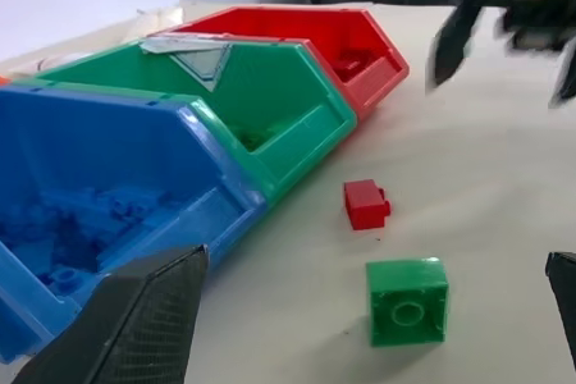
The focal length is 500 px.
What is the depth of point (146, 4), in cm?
82.1
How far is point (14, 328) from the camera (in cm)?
19.9
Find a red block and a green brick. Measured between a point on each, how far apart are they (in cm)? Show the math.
Red block: pixel (366, 205), depth: about 28.8 cm
Green brick: pixel (407, 288), depth: about 20.2 cm
Offset in the image plane: about 4.0 cm
Depth offset = 28.8 - 20.2 = 8.6 cm
Total distance = sqrt(offset in the image plane^2 + depth offset^2) = sqrt(4.0^2 + 8.6^2) = 9.5 cm
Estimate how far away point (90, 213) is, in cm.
29.5
